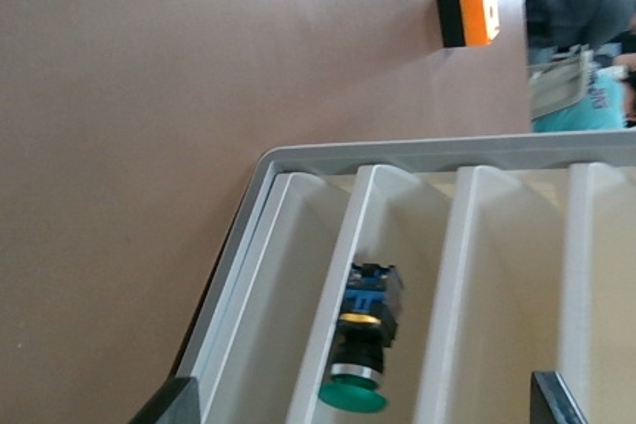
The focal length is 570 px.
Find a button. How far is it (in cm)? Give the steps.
Location: (361, 340)
Endpoints: (350, 412), (372, 264)
Size in the image = √((372 − 350)² + (412 − 264)²) = 150 px
Physical size ≈ 8.0 cm
Depth = focal length × physical size / size in the image = 570 × 8.0 / 150 = 30.4 cm
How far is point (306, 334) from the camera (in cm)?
38.0
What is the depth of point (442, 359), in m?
0.284
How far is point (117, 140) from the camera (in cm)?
29.2
